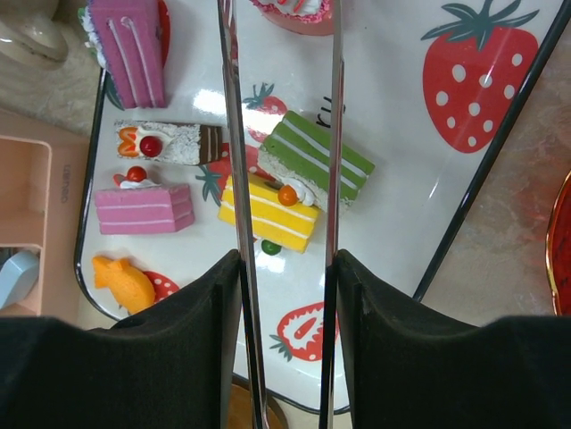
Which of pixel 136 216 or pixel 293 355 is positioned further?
pixel 293 355

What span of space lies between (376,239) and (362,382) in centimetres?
16.8

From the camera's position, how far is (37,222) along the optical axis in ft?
0.969

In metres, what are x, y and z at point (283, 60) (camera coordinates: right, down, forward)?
(-0.005, -0.104, 0.230)

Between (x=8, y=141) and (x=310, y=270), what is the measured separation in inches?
10.16

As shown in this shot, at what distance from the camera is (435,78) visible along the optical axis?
21.1 cm

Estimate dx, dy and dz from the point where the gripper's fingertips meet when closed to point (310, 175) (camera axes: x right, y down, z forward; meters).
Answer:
(0.013, -0.041, 0.057)

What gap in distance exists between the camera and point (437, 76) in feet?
0.692

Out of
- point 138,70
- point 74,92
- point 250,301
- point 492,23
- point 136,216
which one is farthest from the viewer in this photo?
point 74,92

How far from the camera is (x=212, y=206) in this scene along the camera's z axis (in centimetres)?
26.9

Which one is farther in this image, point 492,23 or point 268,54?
point 268,54

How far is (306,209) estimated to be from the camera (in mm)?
224

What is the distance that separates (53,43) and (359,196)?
0.726 feet

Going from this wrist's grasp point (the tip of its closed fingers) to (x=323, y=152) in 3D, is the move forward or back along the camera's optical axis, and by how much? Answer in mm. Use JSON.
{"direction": "forward", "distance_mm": 60}

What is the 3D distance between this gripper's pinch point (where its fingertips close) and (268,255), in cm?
12.1

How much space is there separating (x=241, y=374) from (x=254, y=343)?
7.81 inches

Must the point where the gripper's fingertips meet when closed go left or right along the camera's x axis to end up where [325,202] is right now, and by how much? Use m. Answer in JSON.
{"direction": "right", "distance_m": 0.022}

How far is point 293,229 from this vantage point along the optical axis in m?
0.229

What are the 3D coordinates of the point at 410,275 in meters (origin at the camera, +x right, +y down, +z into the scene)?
(0.083, 0.039, 0.244)

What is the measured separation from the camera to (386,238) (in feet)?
0.799

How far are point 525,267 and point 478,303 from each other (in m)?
0.039

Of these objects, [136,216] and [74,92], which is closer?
[136,216]

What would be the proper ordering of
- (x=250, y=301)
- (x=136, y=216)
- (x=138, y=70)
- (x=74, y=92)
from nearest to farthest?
1. (x=250, y=301)
2. (x=138, y=70)
3. (x=136, y=216)
4. (x=74, y=92)

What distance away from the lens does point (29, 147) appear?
29.3 cm

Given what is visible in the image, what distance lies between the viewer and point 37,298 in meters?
0.284

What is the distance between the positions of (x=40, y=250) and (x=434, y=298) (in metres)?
0.318

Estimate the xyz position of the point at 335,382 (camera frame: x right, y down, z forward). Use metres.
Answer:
(0.036, 0.132, 0.281)
